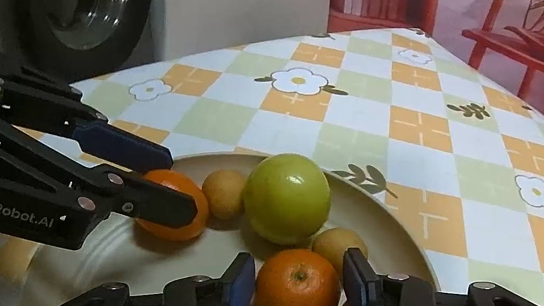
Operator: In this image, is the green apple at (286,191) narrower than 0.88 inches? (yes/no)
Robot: No
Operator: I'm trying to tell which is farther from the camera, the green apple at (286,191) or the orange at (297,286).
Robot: green apple
